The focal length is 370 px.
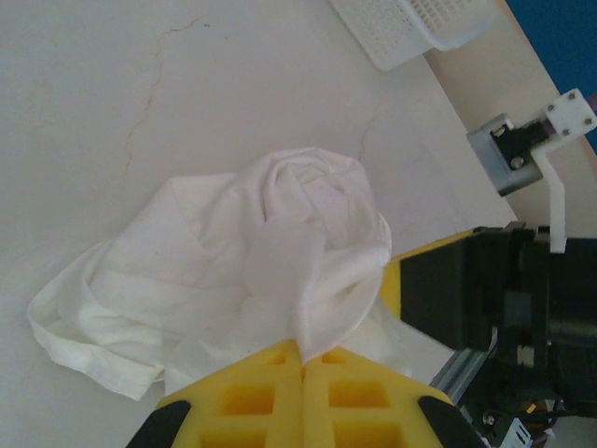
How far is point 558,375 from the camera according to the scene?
404mm

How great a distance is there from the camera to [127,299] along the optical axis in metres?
0.244

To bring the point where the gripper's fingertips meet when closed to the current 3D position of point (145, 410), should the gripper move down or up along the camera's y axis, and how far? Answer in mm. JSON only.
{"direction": "down", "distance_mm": 99}

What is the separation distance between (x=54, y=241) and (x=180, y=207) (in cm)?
9.2

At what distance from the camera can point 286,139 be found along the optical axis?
414 millimetres

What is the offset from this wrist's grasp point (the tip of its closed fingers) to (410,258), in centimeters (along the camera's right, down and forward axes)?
(6.1, -1.6, 11.0)

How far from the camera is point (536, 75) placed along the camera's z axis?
23.47 inches

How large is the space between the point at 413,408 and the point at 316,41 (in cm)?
52.1

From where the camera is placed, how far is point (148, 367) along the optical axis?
0.249 m

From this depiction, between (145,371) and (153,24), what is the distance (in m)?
0.331

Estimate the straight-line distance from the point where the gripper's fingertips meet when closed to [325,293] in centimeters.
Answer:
2.2

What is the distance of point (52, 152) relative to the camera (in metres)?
0.285

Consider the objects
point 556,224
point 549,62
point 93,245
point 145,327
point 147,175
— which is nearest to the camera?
point 556,224

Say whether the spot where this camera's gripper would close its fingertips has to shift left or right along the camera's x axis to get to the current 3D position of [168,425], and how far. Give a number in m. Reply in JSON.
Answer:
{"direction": "left", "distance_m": 0.022}

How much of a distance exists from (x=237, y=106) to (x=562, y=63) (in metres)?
0.525

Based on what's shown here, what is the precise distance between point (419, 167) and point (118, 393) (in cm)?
45.4

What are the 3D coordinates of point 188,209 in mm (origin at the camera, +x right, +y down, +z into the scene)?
(-86, -11, 288)

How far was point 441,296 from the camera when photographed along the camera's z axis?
194 millimetres

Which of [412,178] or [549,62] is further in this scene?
[549,62]

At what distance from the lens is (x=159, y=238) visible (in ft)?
0.885

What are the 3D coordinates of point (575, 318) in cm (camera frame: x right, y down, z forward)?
(12.7, 4.4, 16.8)

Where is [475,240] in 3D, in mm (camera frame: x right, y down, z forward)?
(90, 9, 186)

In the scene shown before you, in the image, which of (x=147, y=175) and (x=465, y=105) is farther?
(x=465, y=105)

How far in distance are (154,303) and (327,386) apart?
0.700 feet

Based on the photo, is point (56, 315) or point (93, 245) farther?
point (93, 245)

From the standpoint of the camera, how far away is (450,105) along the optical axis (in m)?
0.636

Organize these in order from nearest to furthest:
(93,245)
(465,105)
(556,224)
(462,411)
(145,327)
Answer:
(556,224) → (145,327) → (93,245) → (462,411) → (465,105)
